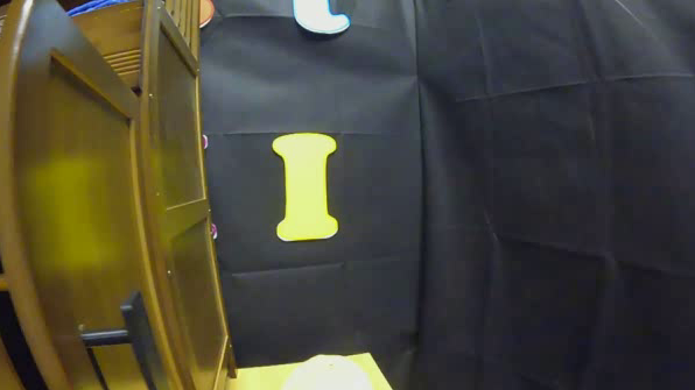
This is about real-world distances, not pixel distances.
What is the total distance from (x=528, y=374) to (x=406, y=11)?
1.766ft

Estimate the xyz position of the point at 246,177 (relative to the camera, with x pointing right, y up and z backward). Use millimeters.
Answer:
(-108, 23, -394)

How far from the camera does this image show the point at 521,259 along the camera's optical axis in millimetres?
338

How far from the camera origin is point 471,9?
0.377 meters

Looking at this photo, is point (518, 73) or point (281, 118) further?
point (281, 118)

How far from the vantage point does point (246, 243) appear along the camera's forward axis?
39.6 centimetres

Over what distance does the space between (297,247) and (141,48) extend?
12.29 inches

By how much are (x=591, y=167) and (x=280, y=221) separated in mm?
320

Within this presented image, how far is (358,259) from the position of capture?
44.2 cm

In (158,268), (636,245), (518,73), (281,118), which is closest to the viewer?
(158,268)

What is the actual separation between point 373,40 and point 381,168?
19.4 cm

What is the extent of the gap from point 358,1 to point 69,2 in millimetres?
357

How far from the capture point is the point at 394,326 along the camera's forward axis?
462 mm

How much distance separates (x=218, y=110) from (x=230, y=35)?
10.7 cm

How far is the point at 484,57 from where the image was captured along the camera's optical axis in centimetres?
37.1

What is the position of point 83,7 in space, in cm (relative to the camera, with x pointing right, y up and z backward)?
(-15.7, 14.2, -16.1)

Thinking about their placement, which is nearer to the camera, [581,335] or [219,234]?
[581,335]

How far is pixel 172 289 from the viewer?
156mm

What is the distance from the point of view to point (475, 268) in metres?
0.395

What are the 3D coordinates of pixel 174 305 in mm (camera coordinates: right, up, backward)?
(-82, -58, -155)

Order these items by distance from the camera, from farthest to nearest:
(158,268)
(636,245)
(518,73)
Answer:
(518,73) → (636,245) → (158,268)

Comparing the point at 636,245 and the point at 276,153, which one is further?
the point at 276,153

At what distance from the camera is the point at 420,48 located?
1.525 feet
